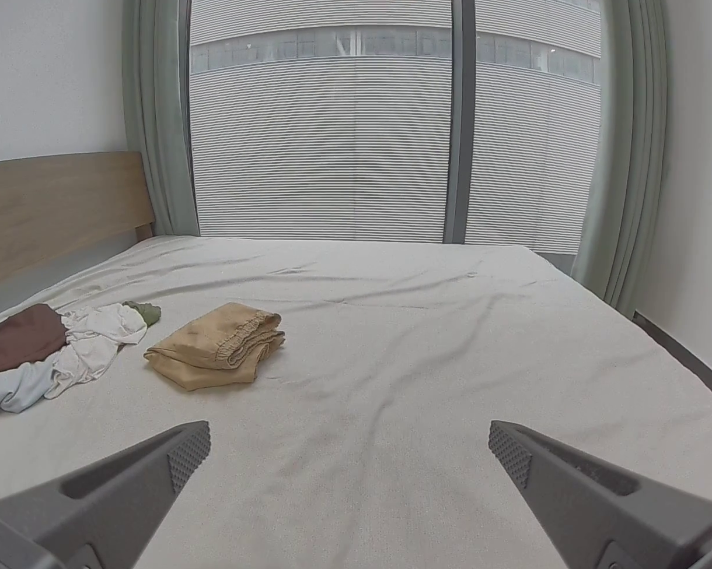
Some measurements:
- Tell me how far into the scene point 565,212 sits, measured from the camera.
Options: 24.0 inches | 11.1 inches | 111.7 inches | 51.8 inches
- 51.8 inches
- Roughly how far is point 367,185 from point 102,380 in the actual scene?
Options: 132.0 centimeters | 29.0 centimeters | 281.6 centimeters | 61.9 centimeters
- 132.0 centimeters
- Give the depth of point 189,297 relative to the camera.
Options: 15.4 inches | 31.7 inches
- 31.7 inches
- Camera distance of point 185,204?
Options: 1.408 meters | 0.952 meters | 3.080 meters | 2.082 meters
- 1.408 meters
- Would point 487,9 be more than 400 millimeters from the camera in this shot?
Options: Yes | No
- Yes
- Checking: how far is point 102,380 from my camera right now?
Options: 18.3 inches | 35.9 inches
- 18.3 inches
